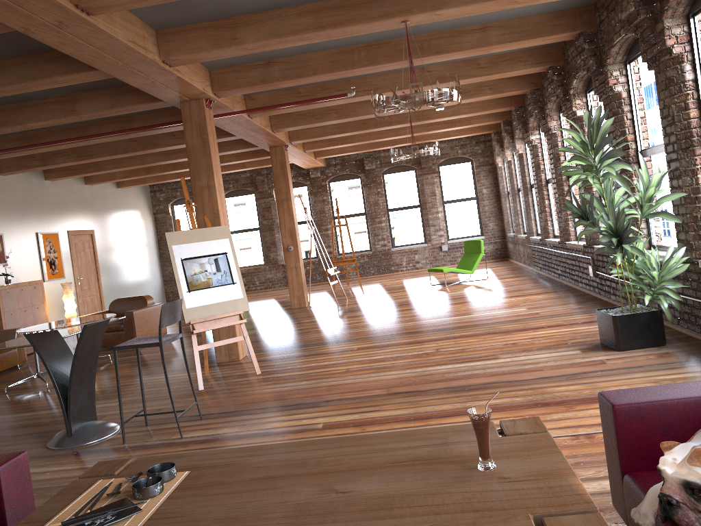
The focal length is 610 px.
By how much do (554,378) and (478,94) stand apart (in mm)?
5990

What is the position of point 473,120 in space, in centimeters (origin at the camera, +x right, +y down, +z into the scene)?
(253, -235, 1248)

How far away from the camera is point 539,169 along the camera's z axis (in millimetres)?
10853

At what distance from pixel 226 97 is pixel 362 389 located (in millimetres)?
4245

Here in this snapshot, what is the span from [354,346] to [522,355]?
2149 millimetres

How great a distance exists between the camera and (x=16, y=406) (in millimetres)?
6275

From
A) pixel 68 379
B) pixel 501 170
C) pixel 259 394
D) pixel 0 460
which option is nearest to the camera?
pixel 0 460

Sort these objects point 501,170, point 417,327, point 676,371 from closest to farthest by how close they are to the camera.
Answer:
1. point 676,371
2. point 417,327
3. point 501,170

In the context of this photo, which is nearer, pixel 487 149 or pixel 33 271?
pixel 33 271

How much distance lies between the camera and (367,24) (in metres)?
5.39

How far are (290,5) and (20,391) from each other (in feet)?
17.6

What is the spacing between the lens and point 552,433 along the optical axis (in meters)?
3.53

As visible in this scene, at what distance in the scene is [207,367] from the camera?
657cm

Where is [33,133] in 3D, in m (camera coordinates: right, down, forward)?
(-4.60, -1.48, 8.82)

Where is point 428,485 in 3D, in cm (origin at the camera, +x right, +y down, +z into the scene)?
(23, 74, 180)

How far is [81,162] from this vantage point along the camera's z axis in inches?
413

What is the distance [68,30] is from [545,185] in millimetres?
8454

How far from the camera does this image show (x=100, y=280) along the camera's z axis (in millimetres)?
13485

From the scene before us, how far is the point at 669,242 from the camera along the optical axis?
19.6 feet

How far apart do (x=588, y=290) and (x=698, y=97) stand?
13.2 feet

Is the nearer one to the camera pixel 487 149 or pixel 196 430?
pixel 196 430

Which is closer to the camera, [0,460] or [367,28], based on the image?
[0,460]

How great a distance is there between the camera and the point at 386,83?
17.0 feet
